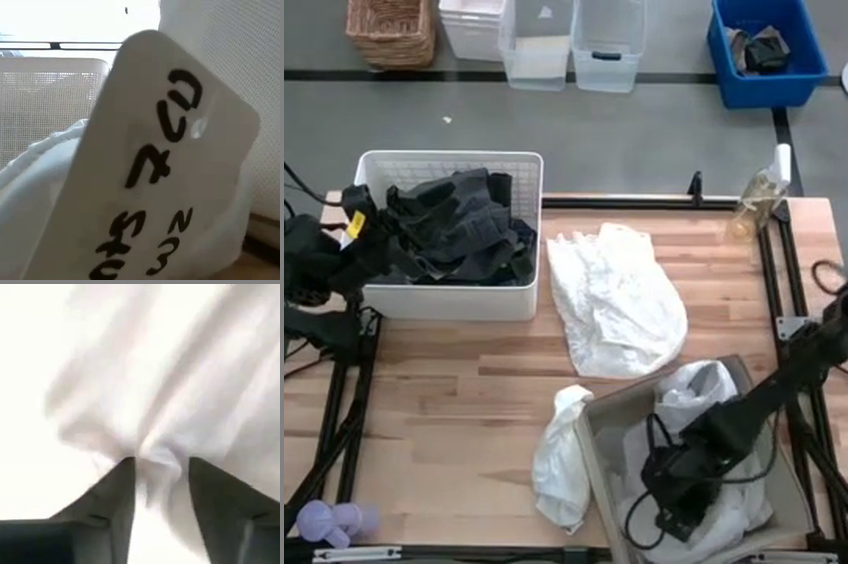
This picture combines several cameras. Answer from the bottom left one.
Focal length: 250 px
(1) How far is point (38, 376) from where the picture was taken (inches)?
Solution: About 4 inches.
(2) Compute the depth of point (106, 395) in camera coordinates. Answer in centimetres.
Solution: About 11 centimetres.
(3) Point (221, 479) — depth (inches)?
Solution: About 3 inches.
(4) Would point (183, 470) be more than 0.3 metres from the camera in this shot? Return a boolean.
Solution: False
